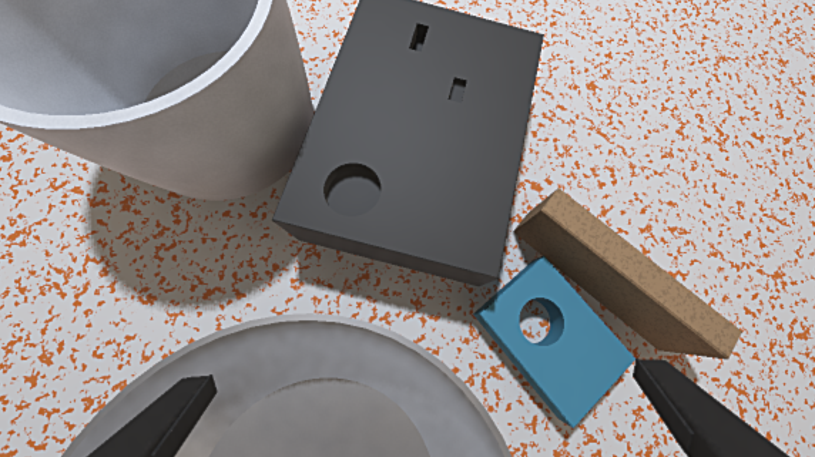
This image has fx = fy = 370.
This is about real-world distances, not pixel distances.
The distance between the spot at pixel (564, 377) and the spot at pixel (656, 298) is 5.1cm.
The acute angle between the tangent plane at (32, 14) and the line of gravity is 3 deg.
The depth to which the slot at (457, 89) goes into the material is 0.4cm.
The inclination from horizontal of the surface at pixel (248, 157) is 85 deg.
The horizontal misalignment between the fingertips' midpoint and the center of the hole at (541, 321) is 5.8cm.
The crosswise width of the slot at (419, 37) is 0.6cm.
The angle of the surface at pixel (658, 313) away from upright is 1 deg.
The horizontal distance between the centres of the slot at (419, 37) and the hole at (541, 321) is 14.3cm.
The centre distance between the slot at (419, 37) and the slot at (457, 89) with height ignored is 3.4cm.
